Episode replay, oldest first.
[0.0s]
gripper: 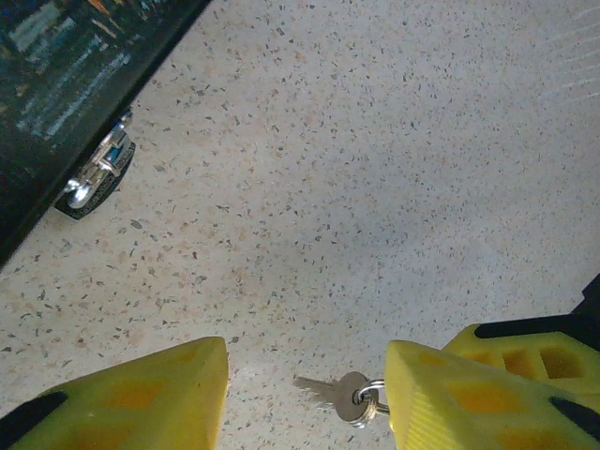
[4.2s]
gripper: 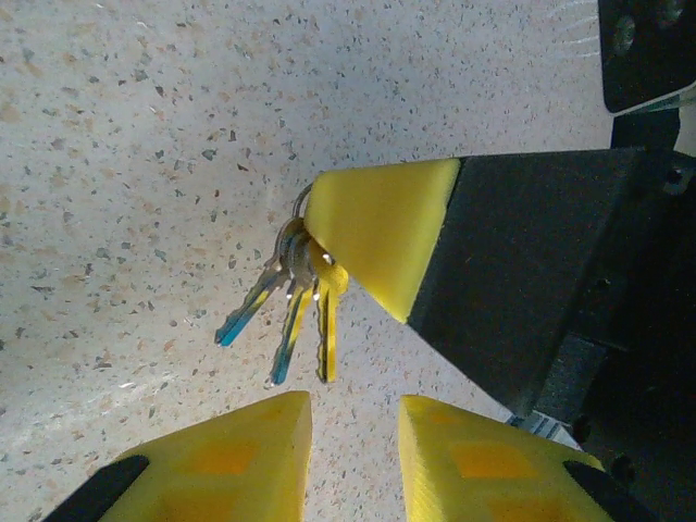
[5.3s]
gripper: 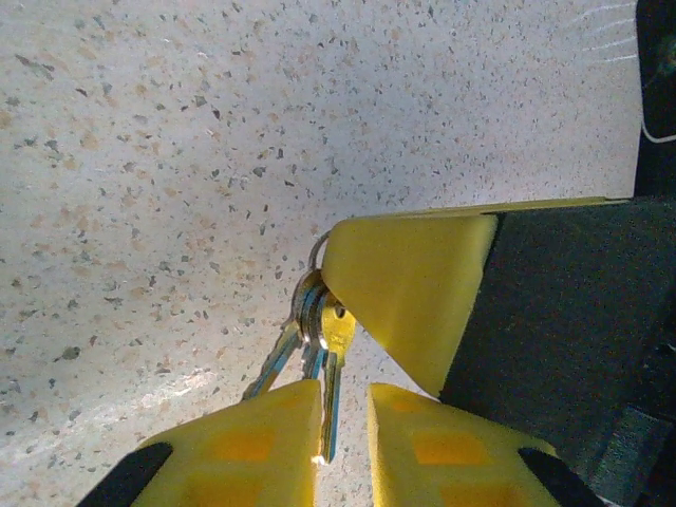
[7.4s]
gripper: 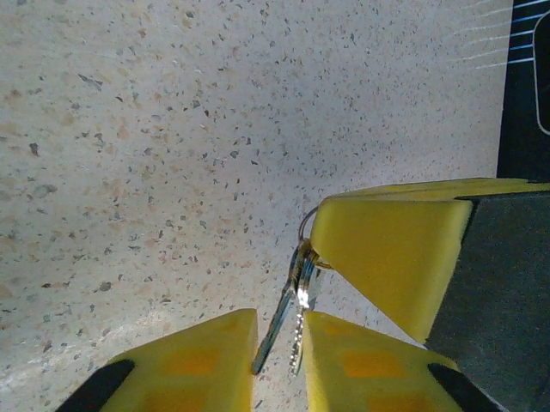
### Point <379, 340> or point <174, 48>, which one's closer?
point <379, 340>

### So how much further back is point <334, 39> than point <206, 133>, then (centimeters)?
approximately 5.0 cm

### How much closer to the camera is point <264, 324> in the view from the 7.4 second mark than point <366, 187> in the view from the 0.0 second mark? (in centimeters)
5.9 cm

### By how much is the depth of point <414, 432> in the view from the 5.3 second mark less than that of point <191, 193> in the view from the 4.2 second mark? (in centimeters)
5.5 cm

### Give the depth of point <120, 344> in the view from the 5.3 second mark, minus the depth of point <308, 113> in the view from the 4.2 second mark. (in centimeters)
-4.2 cm

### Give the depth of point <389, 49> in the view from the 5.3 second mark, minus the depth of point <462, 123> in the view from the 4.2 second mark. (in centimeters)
-6.6 cm

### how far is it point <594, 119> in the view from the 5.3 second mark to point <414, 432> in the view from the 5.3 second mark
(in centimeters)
approximately 36.0 cm

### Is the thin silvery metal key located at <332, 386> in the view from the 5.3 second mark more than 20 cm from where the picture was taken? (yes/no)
no

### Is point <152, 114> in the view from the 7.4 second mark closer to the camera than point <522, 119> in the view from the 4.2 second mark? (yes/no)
yes

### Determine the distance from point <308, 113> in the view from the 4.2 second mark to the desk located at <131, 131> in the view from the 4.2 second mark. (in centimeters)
approximately 6.2 cm

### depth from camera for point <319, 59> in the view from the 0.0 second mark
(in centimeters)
approximately 20.7 cm

